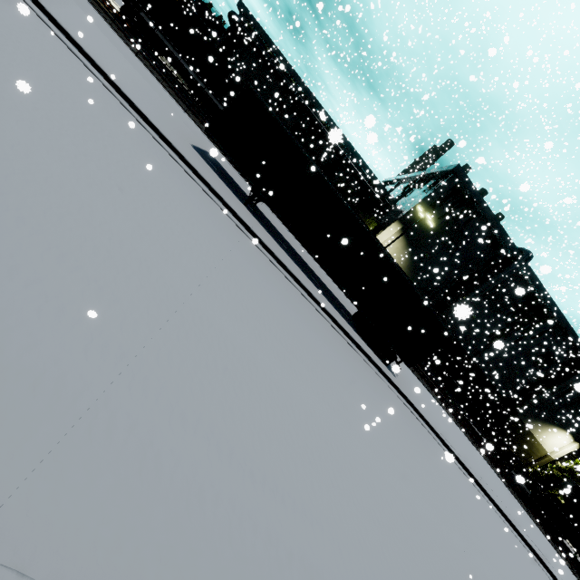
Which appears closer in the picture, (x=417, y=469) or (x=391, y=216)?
(x=417, y=469)

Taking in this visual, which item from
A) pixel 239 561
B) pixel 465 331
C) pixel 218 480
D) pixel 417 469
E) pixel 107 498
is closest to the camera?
pixel 107 498

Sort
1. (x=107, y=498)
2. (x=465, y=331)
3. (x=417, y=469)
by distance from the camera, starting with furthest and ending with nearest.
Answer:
(x=465, y=331) → (x=417, y=469) → (x=107, y=498)

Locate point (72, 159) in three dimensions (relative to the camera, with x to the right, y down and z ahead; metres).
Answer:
(-4.15, -2.50, 5.55)

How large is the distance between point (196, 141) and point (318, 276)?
9.59 metres

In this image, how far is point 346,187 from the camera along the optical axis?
109 feet

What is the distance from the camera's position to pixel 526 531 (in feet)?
51.9

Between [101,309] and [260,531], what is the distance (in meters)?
3.42

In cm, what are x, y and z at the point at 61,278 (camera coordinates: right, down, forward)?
(-286, -14, 362)

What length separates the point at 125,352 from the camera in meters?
3.66

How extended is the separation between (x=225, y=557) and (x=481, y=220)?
37.5m

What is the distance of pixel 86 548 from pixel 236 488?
67.8 inches

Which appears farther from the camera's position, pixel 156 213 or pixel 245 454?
pixel 156 213

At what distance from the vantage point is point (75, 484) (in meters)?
2.44

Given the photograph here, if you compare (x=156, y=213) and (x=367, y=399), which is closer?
(x=156, y=213)

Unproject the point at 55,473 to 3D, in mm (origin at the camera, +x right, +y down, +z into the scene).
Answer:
(-1926, 1509, 2385)

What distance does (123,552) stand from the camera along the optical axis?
240 centimetres

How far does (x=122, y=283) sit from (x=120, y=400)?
1.92 meters

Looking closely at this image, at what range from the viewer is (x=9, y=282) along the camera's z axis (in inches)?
122

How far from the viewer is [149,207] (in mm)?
6719

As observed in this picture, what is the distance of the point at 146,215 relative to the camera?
6.36m

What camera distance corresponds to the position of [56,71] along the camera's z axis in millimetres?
7605

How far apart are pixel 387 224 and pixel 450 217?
6.77 m
